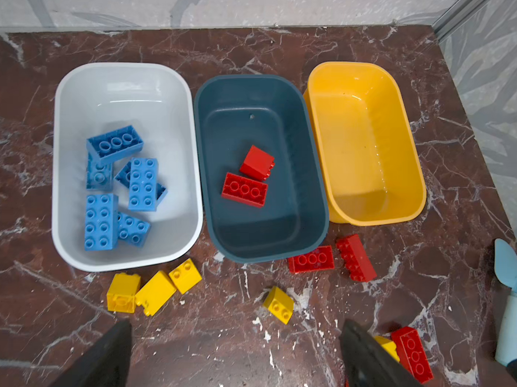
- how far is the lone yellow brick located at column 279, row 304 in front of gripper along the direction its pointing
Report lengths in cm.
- 17.0 cm.
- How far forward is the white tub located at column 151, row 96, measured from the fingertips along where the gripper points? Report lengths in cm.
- 33.5 cm.
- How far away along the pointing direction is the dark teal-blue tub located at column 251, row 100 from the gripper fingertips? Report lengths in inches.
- 14.2 in.
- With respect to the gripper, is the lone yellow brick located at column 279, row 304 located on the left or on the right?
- Right.
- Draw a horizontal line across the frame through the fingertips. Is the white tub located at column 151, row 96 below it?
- No.
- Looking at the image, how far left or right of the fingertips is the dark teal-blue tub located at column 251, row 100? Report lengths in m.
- 0.028 m right.
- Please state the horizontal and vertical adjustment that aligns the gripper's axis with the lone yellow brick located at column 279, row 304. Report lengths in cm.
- 5.9 cm right, 18.5 cm down.
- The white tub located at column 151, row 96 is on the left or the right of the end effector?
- Left.
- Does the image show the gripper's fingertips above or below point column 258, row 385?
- Above.
